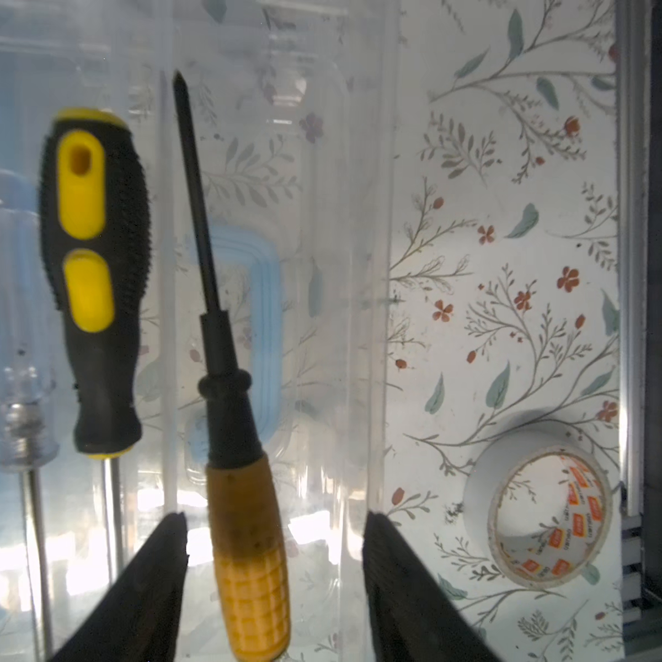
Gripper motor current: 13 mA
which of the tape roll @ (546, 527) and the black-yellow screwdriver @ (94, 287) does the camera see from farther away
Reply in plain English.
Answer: Of the two, the tape roll @ (546, 527) and the black-yellow screwdriver @ (94, 287), the farther is the tape roll.
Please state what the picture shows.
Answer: The picture shows screwdrivers in a transparent plastic container beside a roll of tape on a floral-patterned surface.
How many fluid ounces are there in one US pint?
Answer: 16 US fluid ounces
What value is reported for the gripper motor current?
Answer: The reported gripper motor current is 13 mA.
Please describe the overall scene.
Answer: A clear plastic container holding several screwdrivers rests on a white surface with a floral pattern. A roll of tape lies on the surface to the right of the container. Two dark gripper fingers are visible at the bottom of the view.
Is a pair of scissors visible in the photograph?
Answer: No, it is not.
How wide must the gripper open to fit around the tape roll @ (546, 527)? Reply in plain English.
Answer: The estimated width of the tape roll @ (546, 527) is 3.5 inches.
